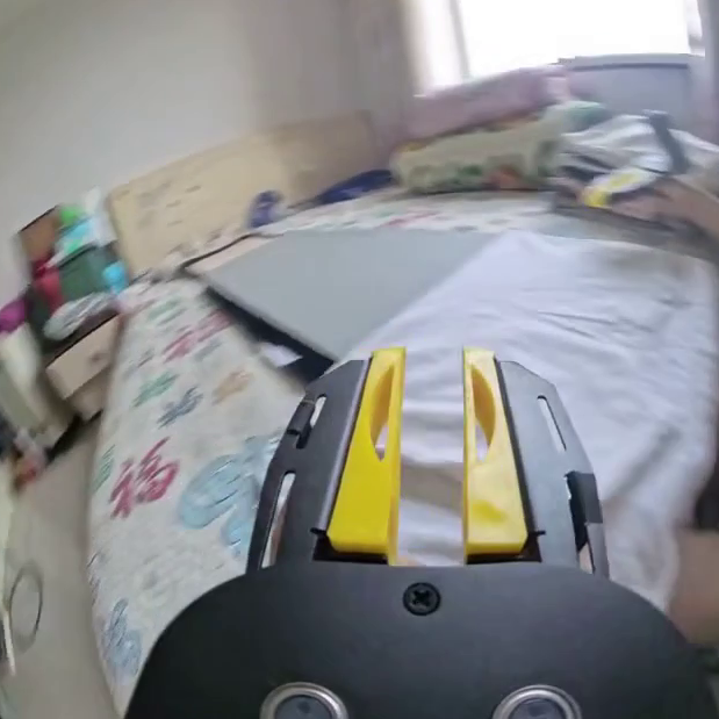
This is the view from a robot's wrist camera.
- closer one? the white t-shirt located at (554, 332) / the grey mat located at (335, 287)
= white t-shirt
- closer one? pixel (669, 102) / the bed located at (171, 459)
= bed located at (171, 459)
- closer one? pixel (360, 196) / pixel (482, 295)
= pixel (482, 295)
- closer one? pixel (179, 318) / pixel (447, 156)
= pixel (179, 318)
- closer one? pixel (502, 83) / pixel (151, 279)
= pixel (502, 83)
